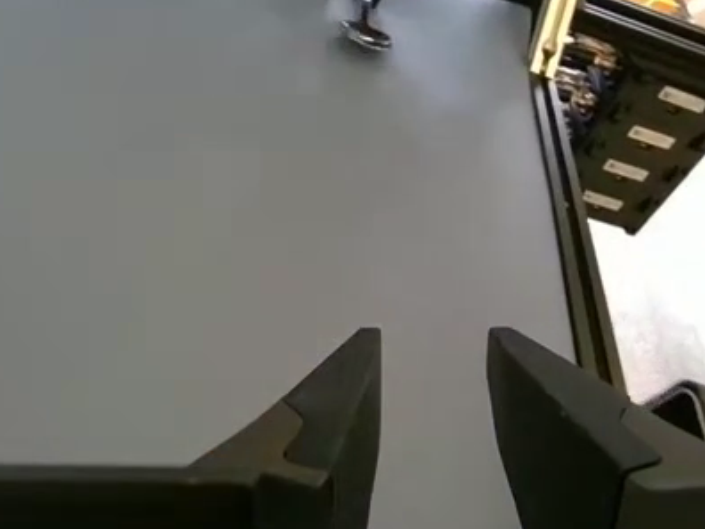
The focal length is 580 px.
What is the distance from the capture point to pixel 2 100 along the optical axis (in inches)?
9.86

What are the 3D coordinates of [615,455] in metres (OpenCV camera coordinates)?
(0.028, 0.020, 0.060)

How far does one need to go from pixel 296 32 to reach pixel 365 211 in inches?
6.00

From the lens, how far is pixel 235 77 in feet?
1.002

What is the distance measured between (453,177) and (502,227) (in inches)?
1.52

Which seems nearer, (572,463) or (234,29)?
(572,463)

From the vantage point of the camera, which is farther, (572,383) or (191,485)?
(572,383)

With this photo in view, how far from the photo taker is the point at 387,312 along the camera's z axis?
0.226 metres

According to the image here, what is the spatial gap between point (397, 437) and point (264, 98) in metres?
0.190

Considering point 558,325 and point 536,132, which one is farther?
point 536,132

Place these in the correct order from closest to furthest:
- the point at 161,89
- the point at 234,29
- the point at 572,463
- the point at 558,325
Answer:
the point at 572,463 → the point at 558,325 → the point at 161,89 → the point at 234,29

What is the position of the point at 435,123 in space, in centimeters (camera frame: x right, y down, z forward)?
(4.8, -8.1, 32.6)

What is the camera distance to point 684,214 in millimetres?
1867

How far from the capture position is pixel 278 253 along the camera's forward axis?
23.4 centimetres

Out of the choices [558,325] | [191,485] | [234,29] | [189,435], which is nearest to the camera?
[191,485]

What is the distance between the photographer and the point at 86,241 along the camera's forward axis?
214mm

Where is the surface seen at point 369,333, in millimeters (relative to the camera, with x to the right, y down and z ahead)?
(3, 12, 103)

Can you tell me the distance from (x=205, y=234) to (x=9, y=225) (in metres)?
0.068

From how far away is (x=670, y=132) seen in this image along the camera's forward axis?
1.693 ft

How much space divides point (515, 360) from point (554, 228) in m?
0.221

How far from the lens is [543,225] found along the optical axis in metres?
0.291

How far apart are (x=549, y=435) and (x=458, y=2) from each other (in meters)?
0.436

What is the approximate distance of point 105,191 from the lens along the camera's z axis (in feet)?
0.761
